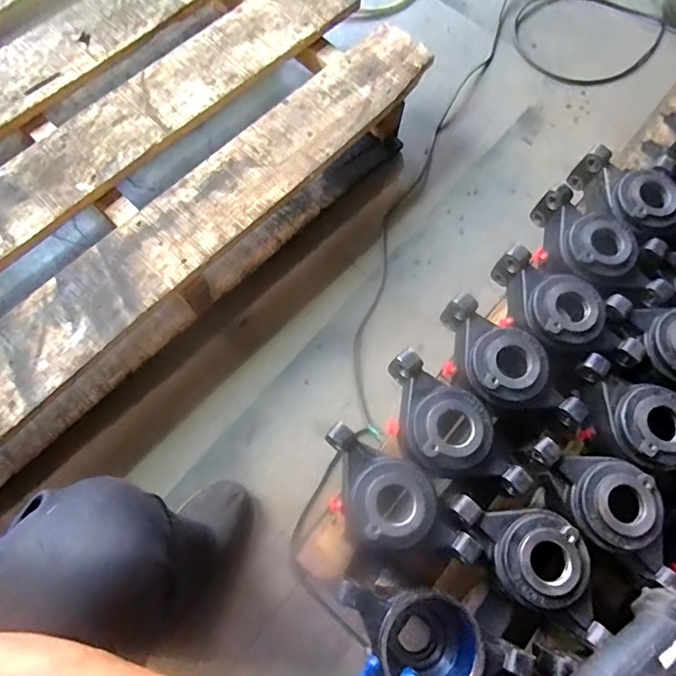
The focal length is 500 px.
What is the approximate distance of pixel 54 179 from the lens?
807 mm

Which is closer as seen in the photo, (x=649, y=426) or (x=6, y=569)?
(x=6, y=569)

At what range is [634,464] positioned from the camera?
0.63 meters

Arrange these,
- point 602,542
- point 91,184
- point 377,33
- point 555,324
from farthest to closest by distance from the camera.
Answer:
point 377,33
point 91,184
point 555,324
point 602,542

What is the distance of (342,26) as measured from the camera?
1075mm

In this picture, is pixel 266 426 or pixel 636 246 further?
pixel 266 426

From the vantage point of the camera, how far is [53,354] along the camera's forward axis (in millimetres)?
703

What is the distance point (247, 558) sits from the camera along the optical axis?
76.1cm

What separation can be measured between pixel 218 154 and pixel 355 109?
0.25 metres

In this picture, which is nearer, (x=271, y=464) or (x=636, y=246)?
(x=636, y=246)

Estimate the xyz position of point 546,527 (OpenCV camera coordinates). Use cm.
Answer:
(24.9, 22.6, 59.2)

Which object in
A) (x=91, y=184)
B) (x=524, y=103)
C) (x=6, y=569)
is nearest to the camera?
(x=6, y=569)

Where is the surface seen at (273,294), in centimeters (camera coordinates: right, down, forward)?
(-11.5, -7.8, 89.0)

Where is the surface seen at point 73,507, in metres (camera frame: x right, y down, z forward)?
(-0.177, 0.114, 0.333)

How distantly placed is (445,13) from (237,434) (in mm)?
1028

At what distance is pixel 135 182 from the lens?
0.92 m

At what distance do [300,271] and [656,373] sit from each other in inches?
22.91

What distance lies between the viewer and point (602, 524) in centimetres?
59.5

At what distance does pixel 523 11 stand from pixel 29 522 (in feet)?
4.35

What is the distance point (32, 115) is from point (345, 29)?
655mm

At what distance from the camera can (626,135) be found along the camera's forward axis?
1.02 metres

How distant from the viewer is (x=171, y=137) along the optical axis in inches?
33.55

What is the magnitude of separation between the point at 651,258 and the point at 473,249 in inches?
11.75
